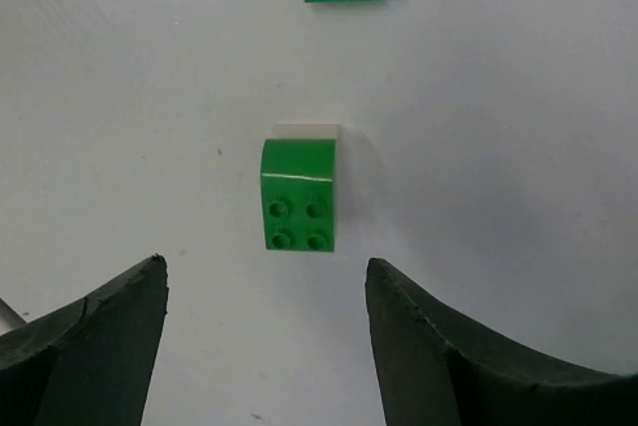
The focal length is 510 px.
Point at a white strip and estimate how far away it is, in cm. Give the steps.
Pixel: (305, 132)
Edges: (272, 132), (339, 132)
Span in the image = 339 − 272 = 67 px
True span ≈ 3.2 cm
Depth = focal length × true span / span in the image = 510 × 3.2 / 67 = 24.4 cm
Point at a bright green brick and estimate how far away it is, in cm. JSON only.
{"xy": [298, 202], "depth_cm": 22.2}
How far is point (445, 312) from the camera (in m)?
0.099
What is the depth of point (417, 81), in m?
0.225
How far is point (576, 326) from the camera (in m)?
0.273
